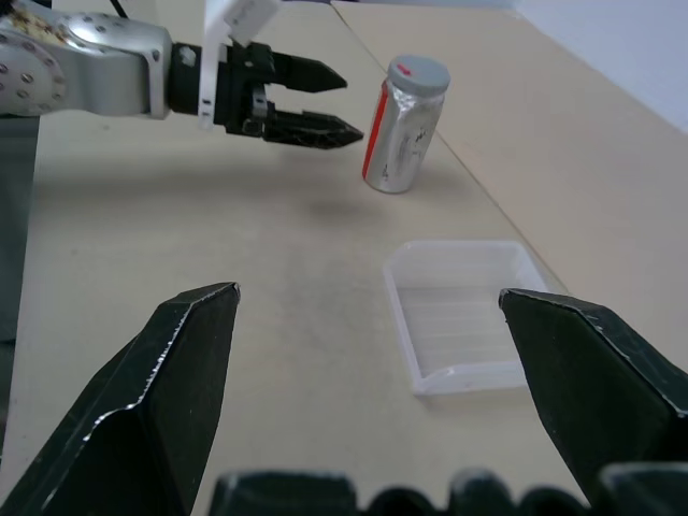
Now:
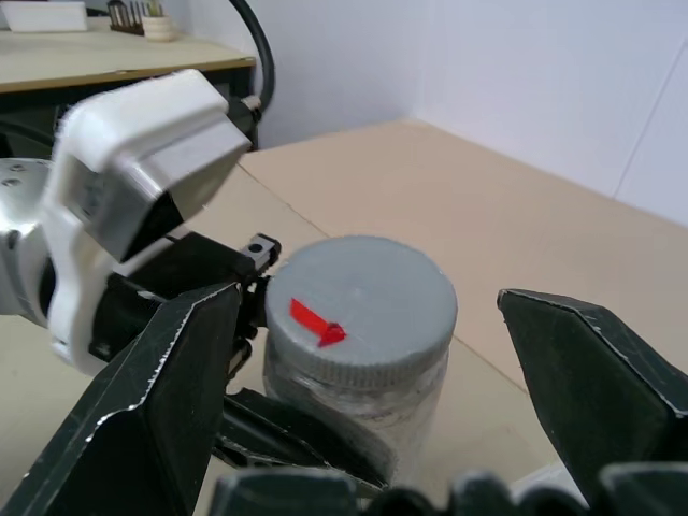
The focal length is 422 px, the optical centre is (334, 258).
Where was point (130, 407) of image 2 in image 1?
on the gripper
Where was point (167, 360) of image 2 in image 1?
on the gripper
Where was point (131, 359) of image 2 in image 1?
on the gripper
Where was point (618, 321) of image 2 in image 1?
on the gripper
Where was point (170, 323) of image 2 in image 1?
on the gripper
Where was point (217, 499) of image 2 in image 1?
on the gripper
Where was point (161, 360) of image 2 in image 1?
on the gripper
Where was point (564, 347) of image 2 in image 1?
on the gripper
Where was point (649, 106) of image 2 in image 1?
out of view
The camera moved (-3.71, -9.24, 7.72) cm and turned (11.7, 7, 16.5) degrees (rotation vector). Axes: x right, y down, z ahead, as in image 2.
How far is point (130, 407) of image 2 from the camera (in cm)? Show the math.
Same point in image 1: it moves with the camera, so can't triangulate
Depth: about 5.7 cm
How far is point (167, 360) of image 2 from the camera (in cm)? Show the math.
Same point in image 1: it moves with the camera, so can't triangulate
Depth: about 6.4 cm
